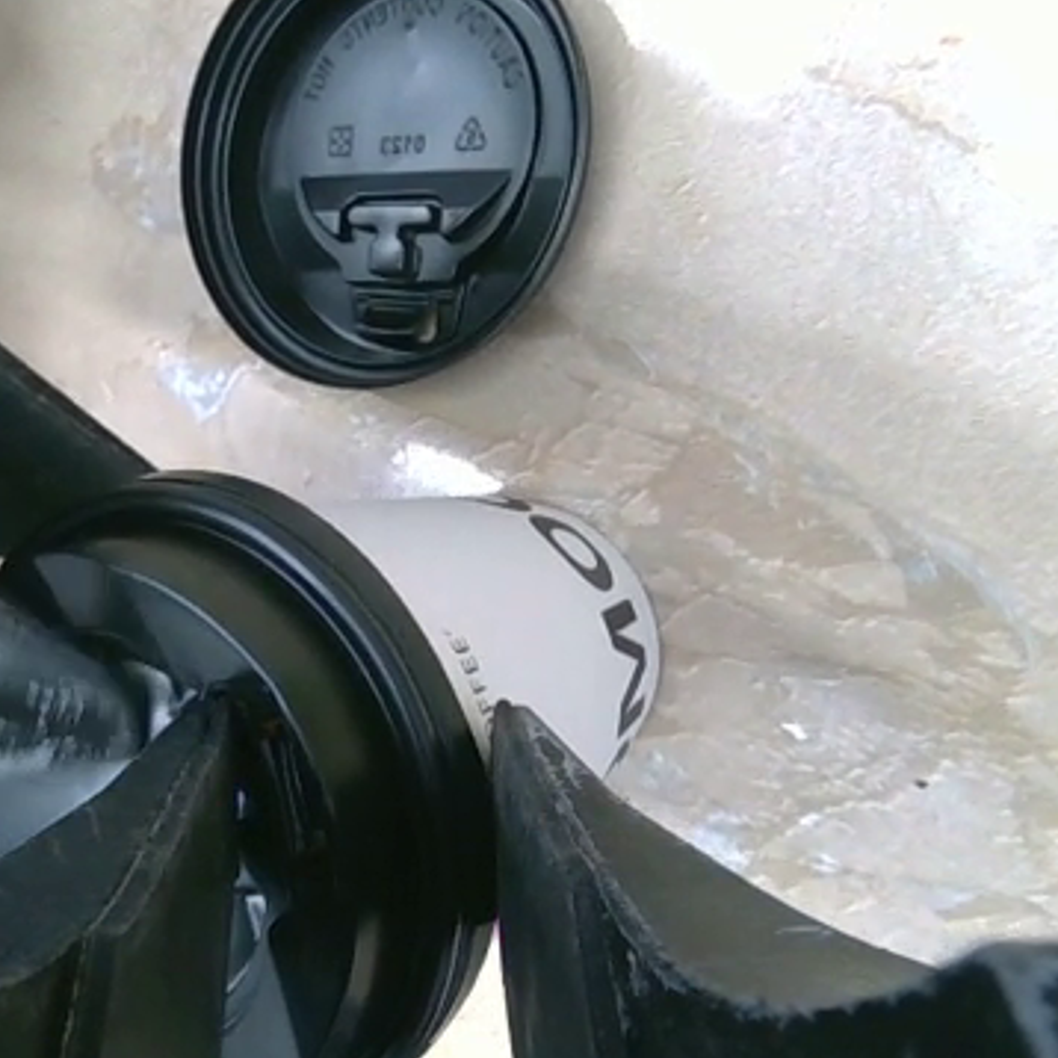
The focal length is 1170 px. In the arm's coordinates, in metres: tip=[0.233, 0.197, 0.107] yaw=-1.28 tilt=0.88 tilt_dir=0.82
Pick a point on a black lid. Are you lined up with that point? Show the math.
Black lid: at (388, 113)
Spot straight below the gripper: (370, 728)
Error right in the image ≈ -0.052 m
Error up in the image ≈ 0.100 m
Image right, in the arm's axes = (cos(yaw), sin(yaw)) = (cos(-1.28), sin(-1.28)) = (0.287, -0.958)
Image up, in the arm's axes = (-sin(yaw), cos(yaw)) = (0.958, 0.287)
Move = error right × image right + error up × image up = -0.052 × (0.287, -0.958) + 0.100 × (0.958, 0.287) = (0.081, 0.079) m
Target = tip + move = (0.233, 0.197) + (0.081, 0.079) = (0.314, 0.276) m
Distance to move = √(0.081² + 0.079²) = 0.113 m
Lined up (within 0.02 m)? 0.113 ≥ 0.02, so no
